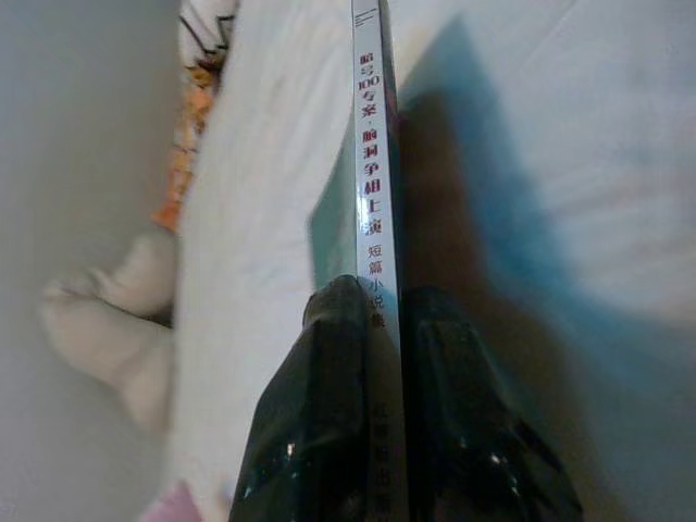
the spot at pixel 372,140 depth - 11.0 centimeters
shallower of the spot at pixel 284,281 and the spot at pixel 538,291 - the spot at pixel 538,291
the spot at pixel 154,364 distance from viewpoint - 96.2 centimeters
depth reading for the spot at pixel 559,282 - 10.5 centimeters
the spot at pixel 569,156 distance to camera - 10.9 centimeters
lens-to-spot at pixel 435,493 distance - 6.0 centimeters
the spot at pixel 372,140 to the spot at pixel 435,493 straight line - 7.9 centimeters
